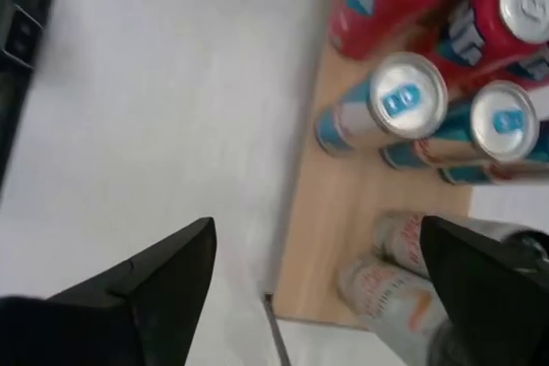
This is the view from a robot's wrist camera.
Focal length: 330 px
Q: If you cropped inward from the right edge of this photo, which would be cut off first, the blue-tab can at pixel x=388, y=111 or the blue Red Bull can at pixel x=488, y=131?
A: The blue Red Bull can.
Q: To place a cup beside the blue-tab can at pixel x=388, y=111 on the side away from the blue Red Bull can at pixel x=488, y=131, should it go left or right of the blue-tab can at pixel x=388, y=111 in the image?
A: Left.
